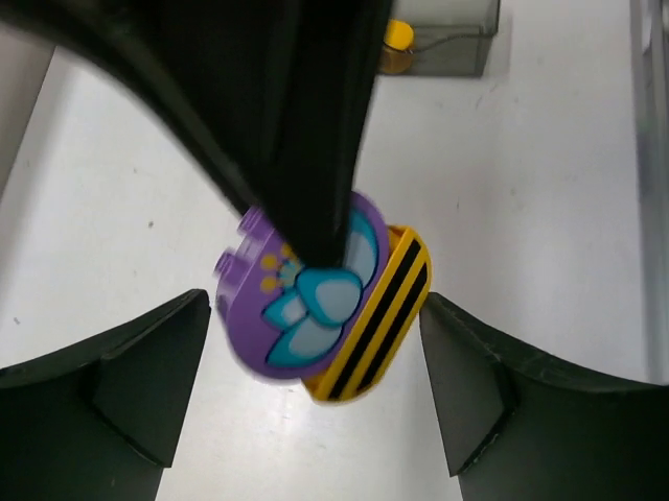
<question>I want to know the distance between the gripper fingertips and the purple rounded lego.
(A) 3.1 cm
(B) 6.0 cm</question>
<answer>A</answer>
